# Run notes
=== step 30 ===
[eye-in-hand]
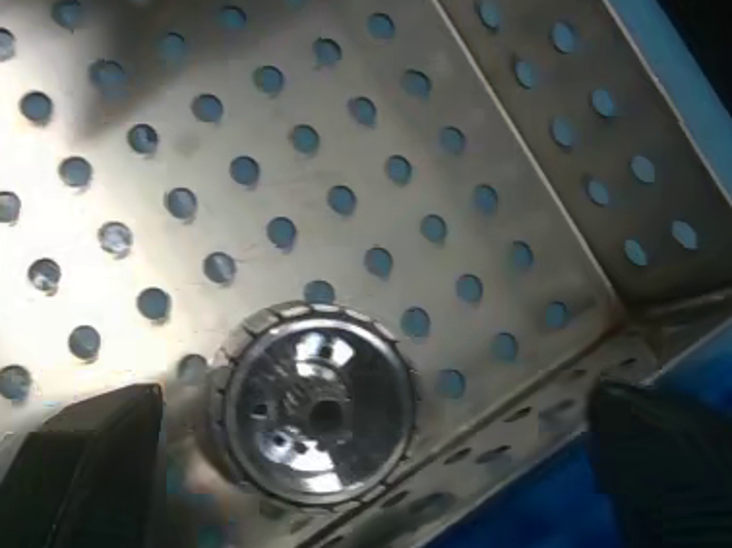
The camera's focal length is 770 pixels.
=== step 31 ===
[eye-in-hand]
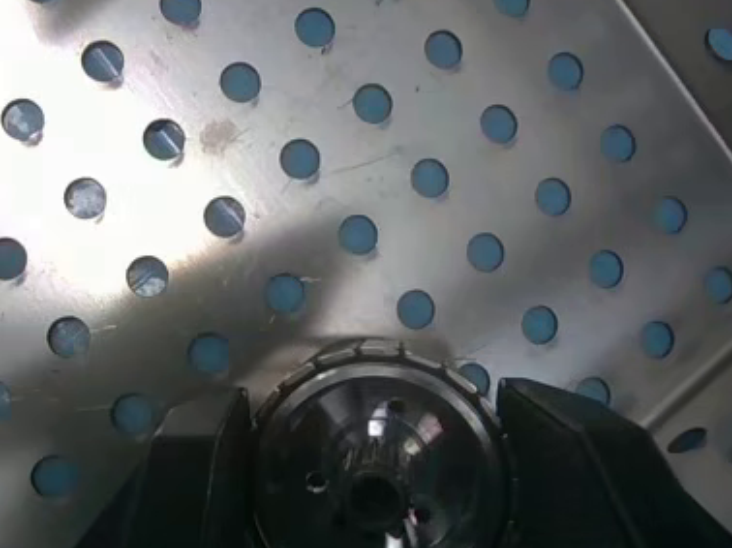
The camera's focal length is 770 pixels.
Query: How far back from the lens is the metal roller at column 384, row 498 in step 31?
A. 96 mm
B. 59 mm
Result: A.
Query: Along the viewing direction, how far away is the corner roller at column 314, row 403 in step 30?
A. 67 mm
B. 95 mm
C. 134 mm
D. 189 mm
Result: C.
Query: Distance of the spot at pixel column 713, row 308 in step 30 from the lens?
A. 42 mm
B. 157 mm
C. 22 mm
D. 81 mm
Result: B.
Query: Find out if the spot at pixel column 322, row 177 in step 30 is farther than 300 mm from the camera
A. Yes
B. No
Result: B.
